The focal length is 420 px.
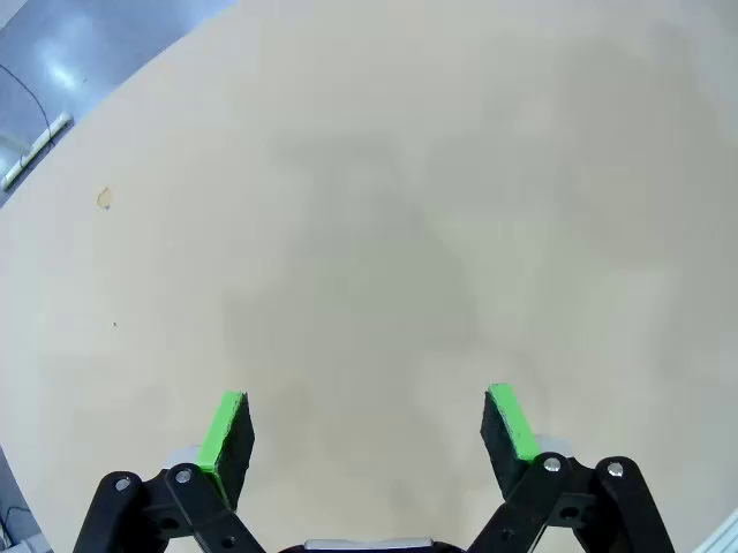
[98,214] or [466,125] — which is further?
[98,214]

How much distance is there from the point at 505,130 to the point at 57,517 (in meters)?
0.50

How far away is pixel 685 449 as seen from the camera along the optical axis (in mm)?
218

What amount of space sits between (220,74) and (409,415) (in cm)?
28.9

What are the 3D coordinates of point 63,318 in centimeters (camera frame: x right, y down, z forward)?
(-25.2, 2.9, 28.3)

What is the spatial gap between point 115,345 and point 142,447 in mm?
79

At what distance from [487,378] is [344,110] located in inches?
7.93

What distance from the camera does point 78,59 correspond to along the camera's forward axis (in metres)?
1.43

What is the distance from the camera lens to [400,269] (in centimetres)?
25.6

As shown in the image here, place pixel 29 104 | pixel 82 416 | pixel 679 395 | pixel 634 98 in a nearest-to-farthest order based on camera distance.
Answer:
1. pixel 679 395
2. pixel 634 98
3. pixel 82 416
4. pixel 29 104

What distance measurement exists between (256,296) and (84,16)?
2.31 meters

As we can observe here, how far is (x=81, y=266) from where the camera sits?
0.938 feet

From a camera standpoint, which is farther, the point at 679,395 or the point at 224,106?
the point at 224,106

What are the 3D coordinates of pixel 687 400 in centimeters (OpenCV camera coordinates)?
(22.3, 8.1, 22.3)

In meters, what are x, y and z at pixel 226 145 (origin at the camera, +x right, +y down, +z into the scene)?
(-0.102, -0.100, 0.281)

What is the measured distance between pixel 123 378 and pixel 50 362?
3.58 inches

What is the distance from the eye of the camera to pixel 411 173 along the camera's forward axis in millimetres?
263

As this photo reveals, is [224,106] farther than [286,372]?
Yes

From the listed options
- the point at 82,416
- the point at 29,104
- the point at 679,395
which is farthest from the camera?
the point at 29,104

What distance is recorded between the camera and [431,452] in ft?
0.79

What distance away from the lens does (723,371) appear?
220mm

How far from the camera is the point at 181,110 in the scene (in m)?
0.29

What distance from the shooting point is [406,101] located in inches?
10.60
